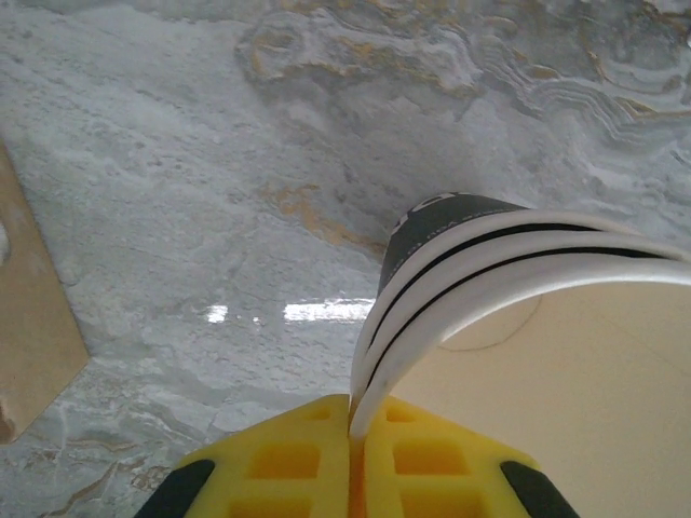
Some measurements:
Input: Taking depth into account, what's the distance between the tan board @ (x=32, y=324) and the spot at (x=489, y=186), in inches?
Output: approximately 8.2 in
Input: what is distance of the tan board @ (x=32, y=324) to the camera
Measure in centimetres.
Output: approximately 17.3 cm
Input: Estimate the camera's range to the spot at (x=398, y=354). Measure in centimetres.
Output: approximately 7.4 cm
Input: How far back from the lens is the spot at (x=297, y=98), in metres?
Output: approximately 0.182 m
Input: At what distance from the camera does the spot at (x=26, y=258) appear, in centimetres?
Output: approximately 17.4 cm
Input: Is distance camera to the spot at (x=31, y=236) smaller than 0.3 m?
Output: yes
